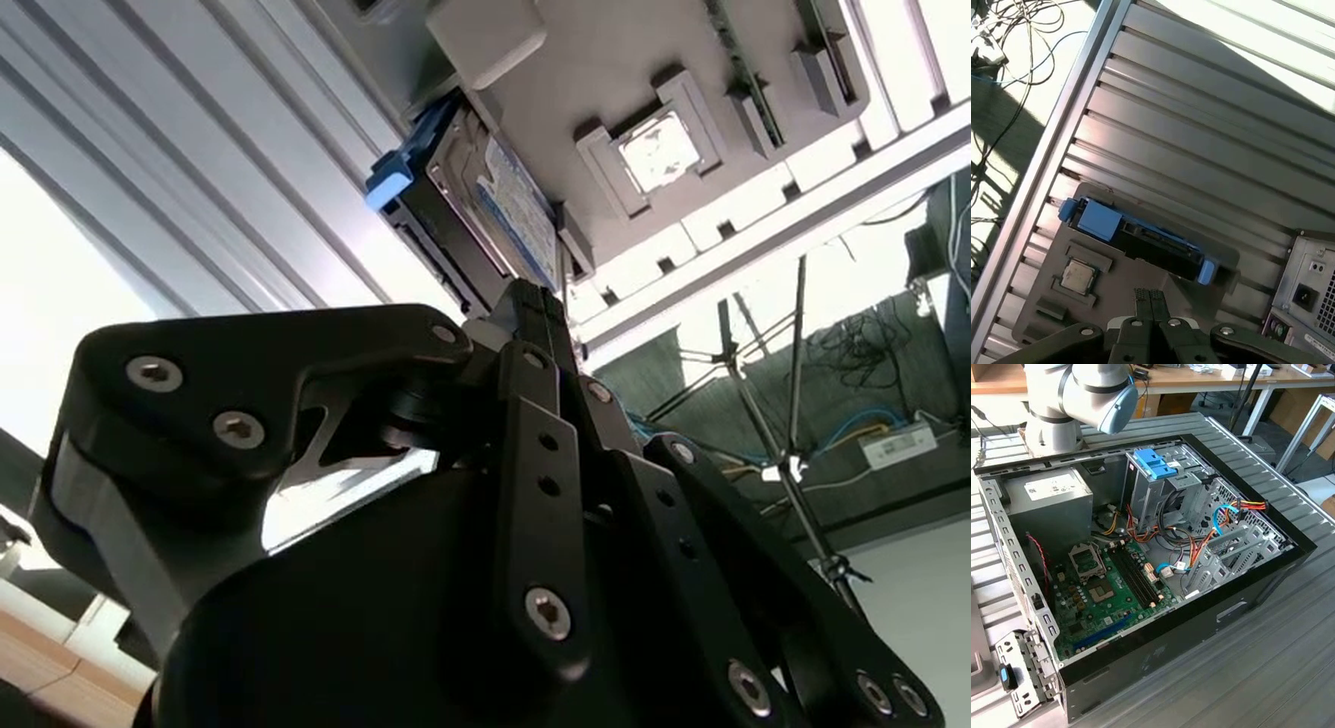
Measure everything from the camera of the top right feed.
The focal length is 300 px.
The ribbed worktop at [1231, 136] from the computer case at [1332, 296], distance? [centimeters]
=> 20.8
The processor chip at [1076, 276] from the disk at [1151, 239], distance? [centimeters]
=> 16.5
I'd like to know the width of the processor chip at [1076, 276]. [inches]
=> 1.4
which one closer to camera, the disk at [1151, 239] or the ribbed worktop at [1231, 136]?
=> disk
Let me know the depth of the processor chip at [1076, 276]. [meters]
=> 0.349
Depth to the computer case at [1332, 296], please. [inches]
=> 11.9
